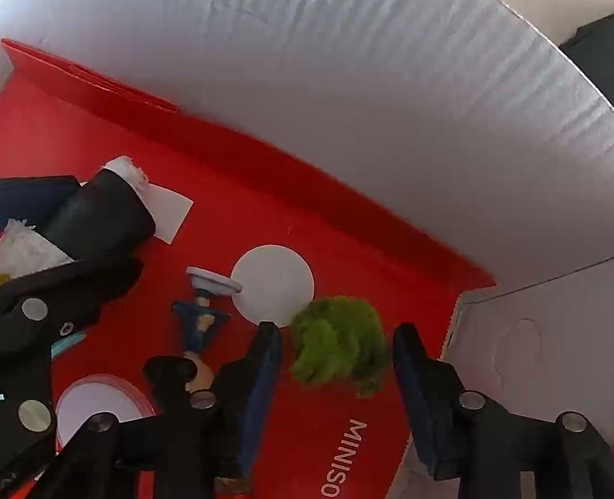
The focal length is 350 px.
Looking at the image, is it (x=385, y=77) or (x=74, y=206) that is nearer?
(x=385, y=77)

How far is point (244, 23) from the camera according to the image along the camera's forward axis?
7.5 cm

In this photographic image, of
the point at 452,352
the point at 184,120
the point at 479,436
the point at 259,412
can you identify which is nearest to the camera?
the point at 479,436

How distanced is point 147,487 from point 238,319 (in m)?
0.078

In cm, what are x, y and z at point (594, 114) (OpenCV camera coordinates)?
(6.0, -2.9, 5.2)

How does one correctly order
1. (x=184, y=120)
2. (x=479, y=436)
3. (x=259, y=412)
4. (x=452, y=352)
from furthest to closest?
(x=452, y=352)
(x=184, y=120)
(x=259, y=412)
(x=479, y=436)

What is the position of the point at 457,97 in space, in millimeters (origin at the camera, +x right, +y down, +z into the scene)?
(33, -34, 69)

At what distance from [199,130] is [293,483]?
13.5 cm

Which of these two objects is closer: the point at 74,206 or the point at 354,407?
the point at 74,206

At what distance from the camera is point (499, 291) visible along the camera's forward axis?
0.126 metres

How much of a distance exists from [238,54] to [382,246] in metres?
0.088

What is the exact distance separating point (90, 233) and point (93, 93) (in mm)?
61

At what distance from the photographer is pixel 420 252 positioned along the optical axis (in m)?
0.129

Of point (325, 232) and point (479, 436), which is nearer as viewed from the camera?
point (479, 436)

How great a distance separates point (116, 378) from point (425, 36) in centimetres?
13.9

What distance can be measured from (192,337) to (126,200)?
5.1 centimetres

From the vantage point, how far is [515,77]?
0.187 feet

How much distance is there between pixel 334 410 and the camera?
124mm

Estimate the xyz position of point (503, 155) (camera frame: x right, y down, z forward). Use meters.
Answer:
(0.048, -0.023, 0.075)

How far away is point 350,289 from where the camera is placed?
0.448ft

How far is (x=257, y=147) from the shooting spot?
116 mm

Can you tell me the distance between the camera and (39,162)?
0.119 m

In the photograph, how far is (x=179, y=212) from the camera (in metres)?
0.130
